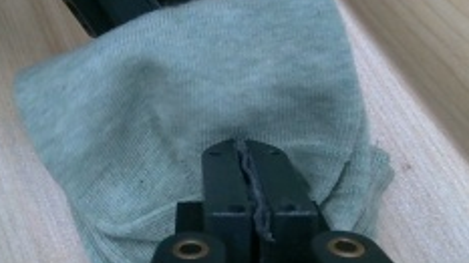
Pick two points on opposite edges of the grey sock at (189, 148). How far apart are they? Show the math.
Physical size ≈ 6.5 cm
Opposite edges: (65, 190), (361, 91)
Size in the image = √((361 - 65)² + (190 - 91)²) = 312 px
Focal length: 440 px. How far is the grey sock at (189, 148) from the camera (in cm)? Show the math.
Distance = focal length × physical size / size in the image = 440 × 6.5 / 312 = 9.2 cm
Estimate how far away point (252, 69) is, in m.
0.087
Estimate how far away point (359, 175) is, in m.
0.098
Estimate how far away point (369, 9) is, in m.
0.138
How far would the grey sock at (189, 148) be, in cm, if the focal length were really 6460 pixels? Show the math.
Distance = focal length × physical size / size in the image = 6460 × 6.5 / 312 = 134.6 cm
